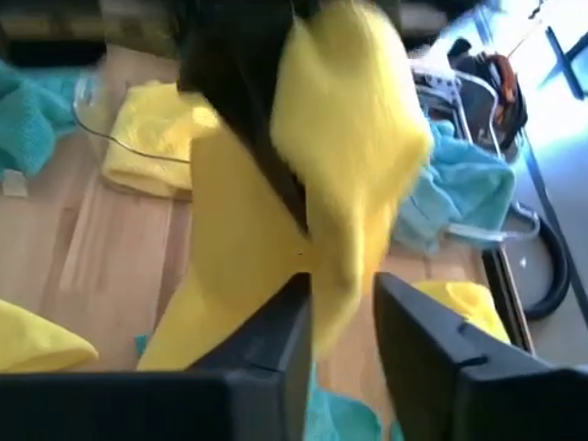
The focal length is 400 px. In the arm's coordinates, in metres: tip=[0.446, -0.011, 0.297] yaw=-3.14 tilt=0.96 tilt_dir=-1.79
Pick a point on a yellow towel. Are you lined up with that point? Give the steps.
Yellow towel: at (349, 132)
Going straight down, the gripper lands at: (348, 288)
Error right in the picture ≈ -0.007 m
Error up in the picture ≈ 0.035 m
Picture right, in the arm's axes = (cos(yaw), sin(yaw)) = (cos(-3.14), sin(-3.14)) = (-1.000, -0.002)
Picture up, in the arm's axes = (-sin(yaw), cos(yaw)) = (0.002, -1.000)
Move = error right · picture right + error up · picture up = -0.007 · (-1.000, -0.002) + 0.035 · (0.002, -1.000) = (0.007, -0.035) m
Goal = tip + move = (0.446, -0.011) + (0.007, -0.035) = (0.453, -0.046) m
Length of the move = √(0.007² + (-0.035)²) = 0.036 m
Lined up (within 0.02 m)? 0.036 ≥ 0.02, so no
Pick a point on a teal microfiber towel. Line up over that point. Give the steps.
Teal microfiber towel: at (10, 105)
Going straight down, the gripper lands at: (348, 288)
Error right in the picture ≈ -0.226 m
Error up in the picture ≈ 0.231 m
Picture right, in the arm's axes = (cos(yaw), sin(yaw)) = (cos(-3.14), sin(-3.14)) = (-1.000, -0.002)
Picture up, in the arm's axes = (-sin(yaw), cos(yaw)) = (0.002, -1.000)
Move = error right · picture right + error up · picture up = -0.226 · (-1.000, -0.002) + 0.231 · (0.002, -1.000) = (0.226, -0.231) m
Goal = tip + move = (0.446, -0.011) + (0.226, -0.231) = (0.672, -0.242) m
Length of the move = √(0.226² + (-0.231)²) = 0.323 m
Lined up before moving (within 0.02 m)? 0.323 ≥ 0.02, so no
